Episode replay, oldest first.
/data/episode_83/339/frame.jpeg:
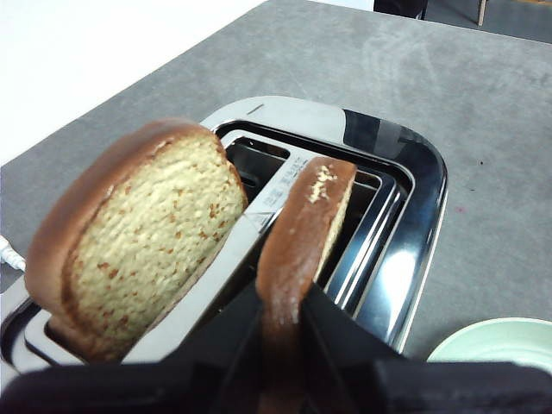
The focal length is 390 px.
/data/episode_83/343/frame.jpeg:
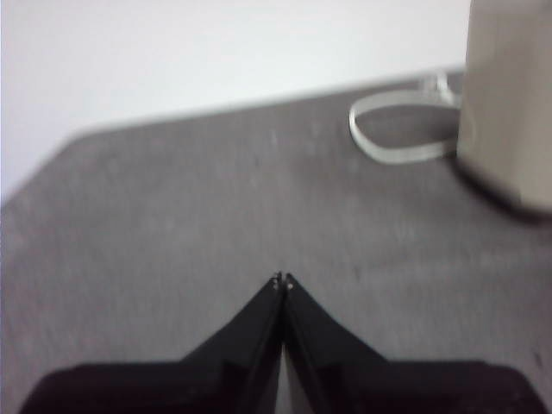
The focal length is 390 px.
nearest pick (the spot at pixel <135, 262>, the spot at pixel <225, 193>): spot at pixel <135, 262>
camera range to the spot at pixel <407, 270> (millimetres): 306
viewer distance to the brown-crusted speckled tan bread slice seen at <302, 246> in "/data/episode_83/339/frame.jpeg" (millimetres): 109
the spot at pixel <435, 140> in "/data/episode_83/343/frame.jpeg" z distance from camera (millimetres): 497
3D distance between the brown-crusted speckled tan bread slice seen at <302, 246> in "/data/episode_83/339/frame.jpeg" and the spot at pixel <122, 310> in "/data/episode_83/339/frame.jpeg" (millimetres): 93
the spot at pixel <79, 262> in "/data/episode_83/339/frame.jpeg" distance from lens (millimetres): 140
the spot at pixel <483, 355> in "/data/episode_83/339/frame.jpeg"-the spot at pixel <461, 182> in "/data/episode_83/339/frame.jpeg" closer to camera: spot at pixel <483, 355> in "/data/episode_83/339/frame.jpeg"
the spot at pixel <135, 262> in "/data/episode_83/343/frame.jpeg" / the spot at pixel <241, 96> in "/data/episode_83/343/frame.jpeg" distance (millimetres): 471
